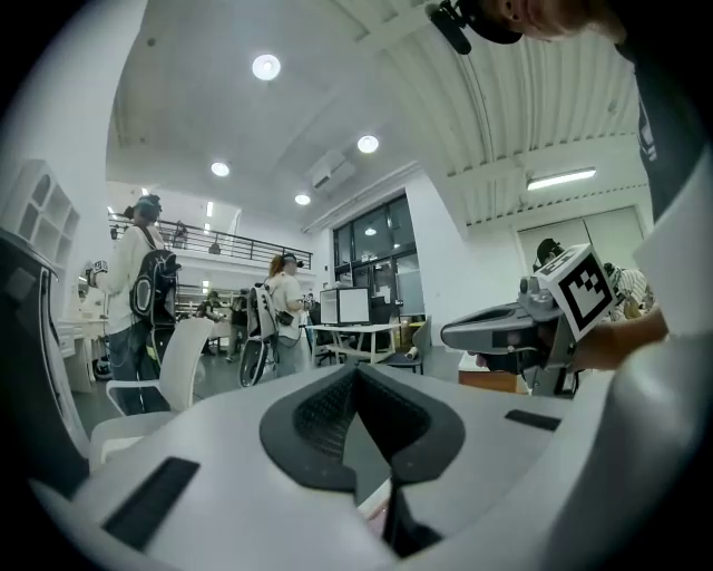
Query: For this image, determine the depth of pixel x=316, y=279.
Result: 6.93 m
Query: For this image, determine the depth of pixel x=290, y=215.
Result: 6.64 m
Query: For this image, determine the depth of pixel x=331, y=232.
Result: 6.80 m
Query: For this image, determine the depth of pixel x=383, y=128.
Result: 3.48 m
